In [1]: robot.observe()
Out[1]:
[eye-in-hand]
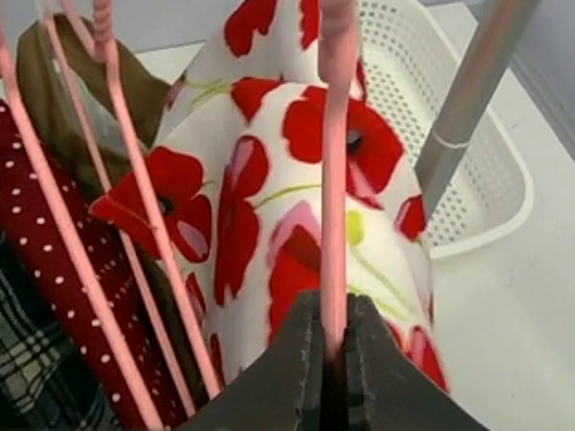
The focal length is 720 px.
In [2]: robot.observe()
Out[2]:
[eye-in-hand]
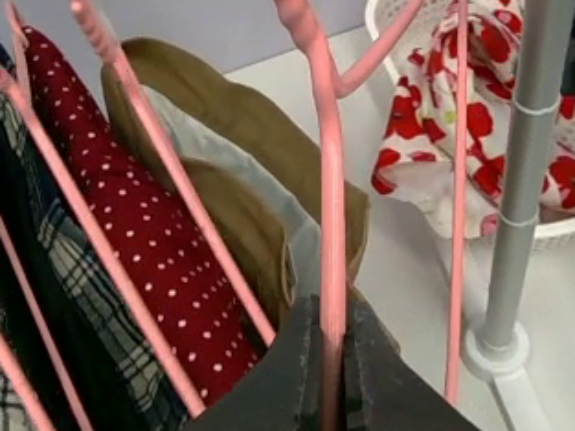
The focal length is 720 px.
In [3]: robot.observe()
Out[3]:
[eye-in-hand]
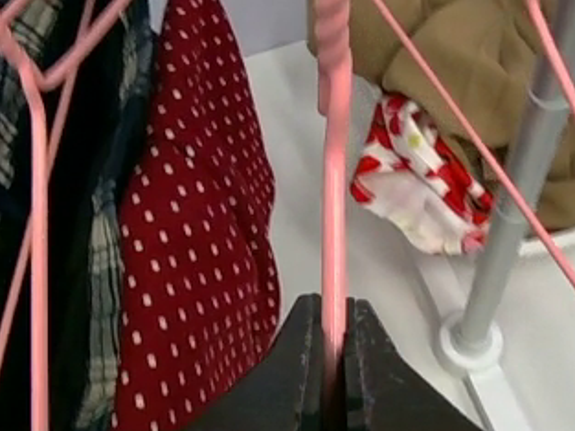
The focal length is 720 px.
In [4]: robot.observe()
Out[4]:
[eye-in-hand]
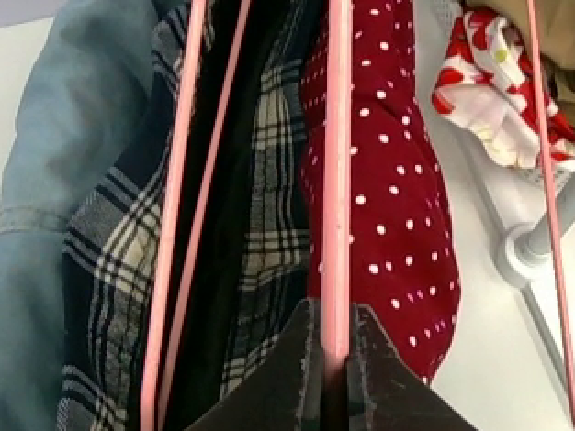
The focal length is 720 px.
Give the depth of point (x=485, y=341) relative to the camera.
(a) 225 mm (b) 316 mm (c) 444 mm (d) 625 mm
d
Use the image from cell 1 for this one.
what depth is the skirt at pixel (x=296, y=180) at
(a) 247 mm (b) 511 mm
a
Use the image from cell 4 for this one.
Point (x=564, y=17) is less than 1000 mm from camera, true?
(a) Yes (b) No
a
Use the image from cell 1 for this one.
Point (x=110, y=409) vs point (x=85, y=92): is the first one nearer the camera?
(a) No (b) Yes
b
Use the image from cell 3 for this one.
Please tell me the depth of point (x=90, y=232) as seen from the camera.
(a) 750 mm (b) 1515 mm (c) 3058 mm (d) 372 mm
d
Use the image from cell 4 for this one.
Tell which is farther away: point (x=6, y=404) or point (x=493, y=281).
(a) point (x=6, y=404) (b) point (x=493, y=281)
b
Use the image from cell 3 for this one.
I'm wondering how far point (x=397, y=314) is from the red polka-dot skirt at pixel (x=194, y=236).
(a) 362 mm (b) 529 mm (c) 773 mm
a
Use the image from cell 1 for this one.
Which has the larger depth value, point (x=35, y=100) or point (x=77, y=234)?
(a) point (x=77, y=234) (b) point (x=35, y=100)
b
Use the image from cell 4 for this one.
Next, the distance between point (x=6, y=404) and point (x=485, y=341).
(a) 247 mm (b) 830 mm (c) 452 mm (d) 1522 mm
c
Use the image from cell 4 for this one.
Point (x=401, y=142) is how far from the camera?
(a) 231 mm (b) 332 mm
a
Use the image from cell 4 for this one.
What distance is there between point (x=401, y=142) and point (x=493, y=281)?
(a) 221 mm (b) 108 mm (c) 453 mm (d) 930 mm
c
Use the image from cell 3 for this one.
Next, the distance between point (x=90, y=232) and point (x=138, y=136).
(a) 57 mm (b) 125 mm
a
